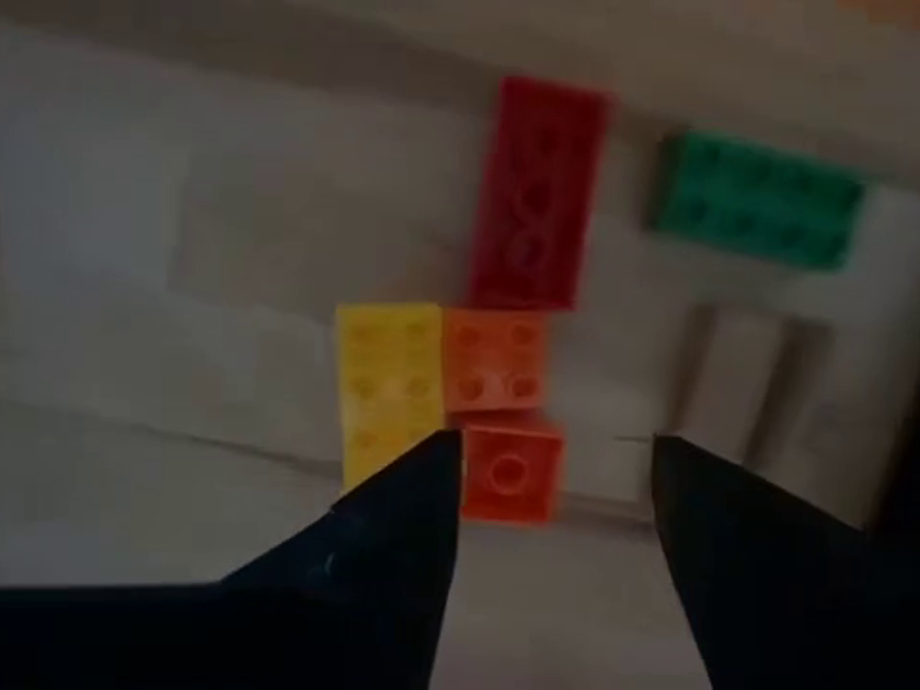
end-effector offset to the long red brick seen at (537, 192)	left by 0.0 inches, up by 1.3 inches, forward by 3.6 inches
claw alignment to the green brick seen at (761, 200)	right by 2.8 inches, up by 1.2 inches
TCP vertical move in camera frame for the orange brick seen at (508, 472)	down
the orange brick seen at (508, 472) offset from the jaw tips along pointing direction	3.0 inches
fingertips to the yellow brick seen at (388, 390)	3.7 inches
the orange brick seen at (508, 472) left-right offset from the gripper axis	left by 0.4 inches
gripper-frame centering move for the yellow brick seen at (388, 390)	left by 1.8 inches, down by 0.9 inches
